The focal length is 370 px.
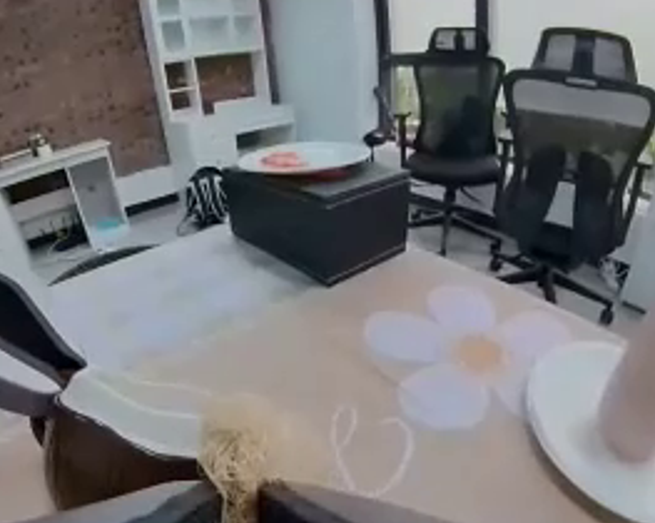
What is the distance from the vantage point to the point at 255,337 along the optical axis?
1.029ft

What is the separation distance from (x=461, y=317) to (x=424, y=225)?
217.3 centimetres

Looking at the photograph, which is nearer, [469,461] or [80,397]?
[80,397]

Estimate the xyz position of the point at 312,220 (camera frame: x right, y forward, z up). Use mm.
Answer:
(-14, 364, 40)

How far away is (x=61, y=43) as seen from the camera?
7.255 feet

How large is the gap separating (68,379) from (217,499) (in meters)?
0.133

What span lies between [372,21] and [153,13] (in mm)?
1681

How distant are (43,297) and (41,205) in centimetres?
298.7

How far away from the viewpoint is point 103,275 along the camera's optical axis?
424 millimetres

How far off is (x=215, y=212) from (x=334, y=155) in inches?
95.55

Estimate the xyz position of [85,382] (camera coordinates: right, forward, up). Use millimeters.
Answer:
(-110, 145, -55)

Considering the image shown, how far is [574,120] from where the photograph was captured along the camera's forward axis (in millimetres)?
1162

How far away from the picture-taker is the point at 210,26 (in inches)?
109.73

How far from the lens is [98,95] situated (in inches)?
99.93

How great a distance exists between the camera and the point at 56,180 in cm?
238.5

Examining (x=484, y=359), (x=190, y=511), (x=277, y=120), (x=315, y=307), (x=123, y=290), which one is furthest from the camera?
(x=277, y=120)

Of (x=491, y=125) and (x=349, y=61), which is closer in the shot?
(x=491, y=125)

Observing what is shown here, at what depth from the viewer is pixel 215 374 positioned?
27.2 centimetres

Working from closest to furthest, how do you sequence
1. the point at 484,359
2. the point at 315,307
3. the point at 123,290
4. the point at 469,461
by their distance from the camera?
the point at 469,461 → the point at 484,359 → the point at 315,307 → the point at 123,290

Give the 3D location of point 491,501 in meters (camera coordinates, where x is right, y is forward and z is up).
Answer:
(0.096, 0.182, -0.129)

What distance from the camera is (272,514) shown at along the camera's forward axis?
8.9cm

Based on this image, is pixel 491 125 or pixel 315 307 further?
pixel 491 125

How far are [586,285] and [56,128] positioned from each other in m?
3.571
